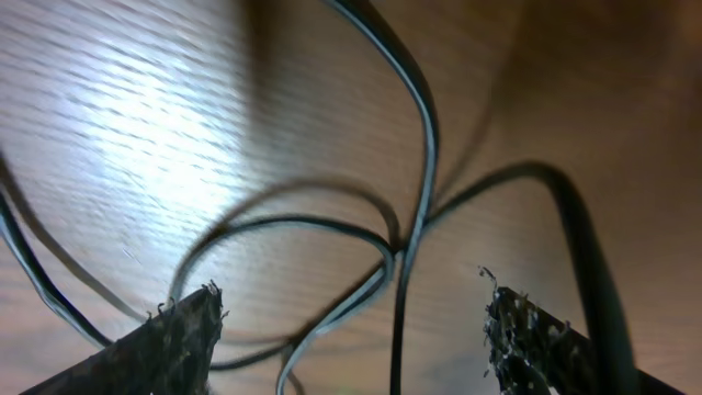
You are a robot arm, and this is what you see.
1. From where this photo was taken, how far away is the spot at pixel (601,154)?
15.0 cm
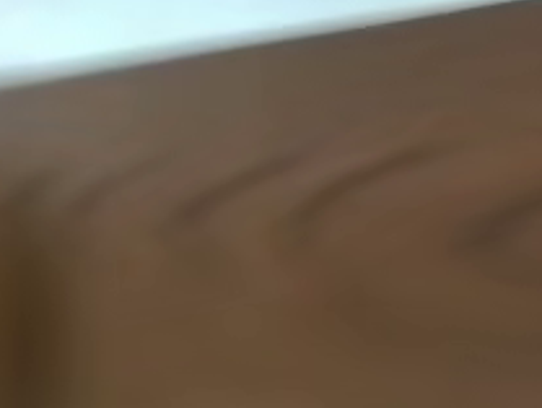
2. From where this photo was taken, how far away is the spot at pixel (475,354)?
32.5 cm
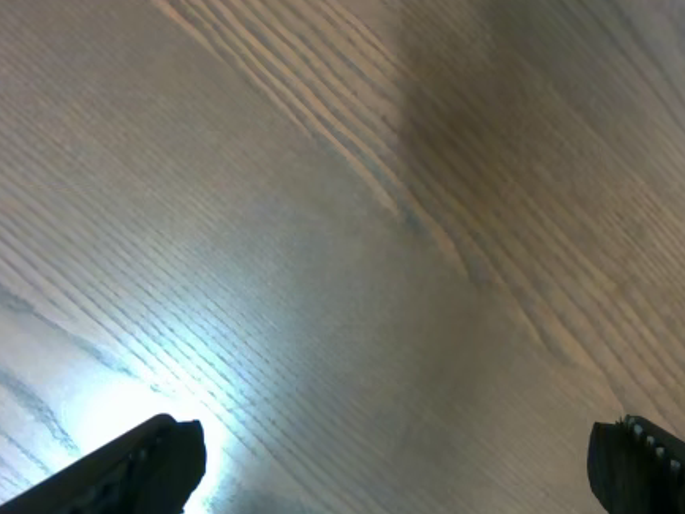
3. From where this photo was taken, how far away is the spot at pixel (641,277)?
35.8 cm
